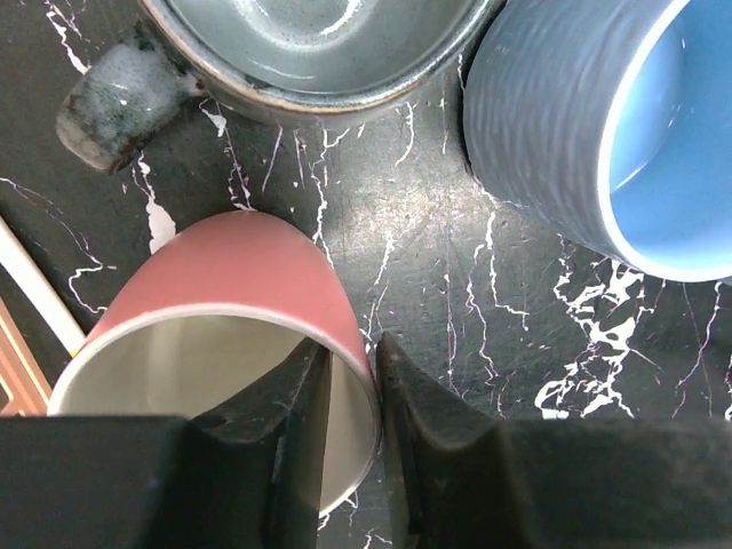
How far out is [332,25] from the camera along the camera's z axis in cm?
16.6

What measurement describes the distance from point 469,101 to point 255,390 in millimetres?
142

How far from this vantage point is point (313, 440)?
0.318ft

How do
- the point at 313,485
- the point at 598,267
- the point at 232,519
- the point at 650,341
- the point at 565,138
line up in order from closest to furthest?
the point at 232,519
the point at 313,485
the point at 565,138
the point at 598,267
the point at 650,341

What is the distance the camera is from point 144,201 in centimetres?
18.5

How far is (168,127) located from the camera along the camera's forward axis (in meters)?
0.17

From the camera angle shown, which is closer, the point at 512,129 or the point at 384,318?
the point at 512,129

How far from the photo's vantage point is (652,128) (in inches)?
7.65

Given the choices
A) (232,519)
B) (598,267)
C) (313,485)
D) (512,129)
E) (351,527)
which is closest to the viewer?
(232,519)

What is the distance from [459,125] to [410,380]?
132 mm

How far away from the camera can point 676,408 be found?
292 mm

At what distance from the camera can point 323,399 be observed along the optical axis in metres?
0.12

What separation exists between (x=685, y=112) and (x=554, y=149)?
10.2cm

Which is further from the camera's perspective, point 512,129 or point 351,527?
point 351,527

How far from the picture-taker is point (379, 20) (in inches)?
6.57

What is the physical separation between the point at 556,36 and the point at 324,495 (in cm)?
15.0

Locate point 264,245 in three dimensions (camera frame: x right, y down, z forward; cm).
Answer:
(-2.8, -1.0, 13.6)

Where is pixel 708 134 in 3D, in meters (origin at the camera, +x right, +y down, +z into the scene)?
(0.137, -0.056, 0.172)

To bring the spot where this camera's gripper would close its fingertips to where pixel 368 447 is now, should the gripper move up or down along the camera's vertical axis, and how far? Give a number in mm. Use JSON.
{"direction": "down", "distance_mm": 27}

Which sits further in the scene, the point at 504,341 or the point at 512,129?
the point at 504,341

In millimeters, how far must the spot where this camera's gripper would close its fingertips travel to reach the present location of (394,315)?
80

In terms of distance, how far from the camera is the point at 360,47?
6.65 inches

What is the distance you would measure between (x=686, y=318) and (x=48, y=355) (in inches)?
13.39

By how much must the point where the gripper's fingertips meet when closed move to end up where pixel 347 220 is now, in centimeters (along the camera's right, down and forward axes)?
(-0.3, -4.5, 5.2)

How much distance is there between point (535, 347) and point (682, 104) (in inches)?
5.27

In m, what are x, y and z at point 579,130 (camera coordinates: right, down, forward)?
(0.059, -0.039, 0.118)

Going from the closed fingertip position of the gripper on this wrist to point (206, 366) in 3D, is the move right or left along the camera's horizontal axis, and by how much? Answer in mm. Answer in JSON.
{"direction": "left", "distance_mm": 56}
